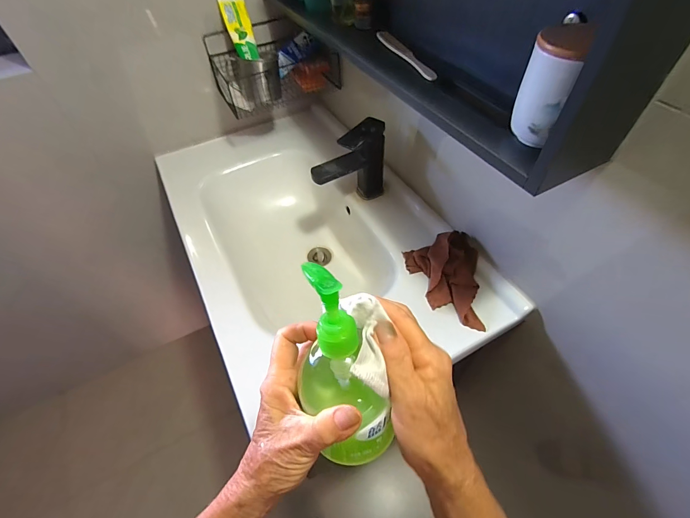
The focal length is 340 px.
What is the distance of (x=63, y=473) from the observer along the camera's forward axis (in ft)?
3.849

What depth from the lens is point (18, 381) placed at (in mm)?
1203

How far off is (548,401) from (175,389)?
4.540 feet

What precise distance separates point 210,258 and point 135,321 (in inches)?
32.14

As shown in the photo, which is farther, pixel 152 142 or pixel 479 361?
pixel 479 361

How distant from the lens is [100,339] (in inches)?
49.43

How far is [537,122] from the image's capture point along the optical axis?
332 mm

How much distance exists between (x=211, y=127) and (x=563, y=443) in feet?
5.132

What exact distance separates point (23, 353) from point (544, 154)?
1.610m

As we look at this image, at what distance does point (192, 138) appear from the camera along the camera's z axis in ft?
3.576

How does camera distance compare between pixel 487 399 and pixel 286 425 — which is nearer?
pixel 286 425

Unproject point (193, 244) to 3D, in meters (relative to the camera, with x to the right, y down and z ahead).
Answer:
(-0.308, -0.030, 0.689)

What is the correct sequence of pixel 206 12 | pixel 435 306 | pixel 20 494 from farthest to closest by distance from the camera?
pixel 20 494, pixel 206 12, pixel 435 306

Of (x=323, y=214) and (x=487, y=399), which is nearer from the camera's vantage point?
(x=323, y=214)

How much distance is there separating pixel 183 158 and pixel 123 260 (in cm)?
50.5

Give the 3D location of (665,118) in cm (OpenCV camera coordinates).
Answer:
(30.4, -13.4, 32.2)

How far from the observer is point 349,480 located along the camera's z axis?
1.059 metres

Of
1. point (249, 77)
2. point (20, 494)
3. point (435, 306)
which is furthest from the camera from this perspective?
point (20, 494)

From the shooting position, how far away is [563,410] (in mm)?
1146

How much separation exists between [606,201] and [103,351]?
1555mm

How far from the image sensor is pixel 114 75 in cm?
90.3

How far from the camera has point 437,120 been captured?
410 millimetres

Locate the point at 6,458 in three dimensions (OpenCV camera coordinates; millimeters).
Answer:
(-1160, 685, 1166)
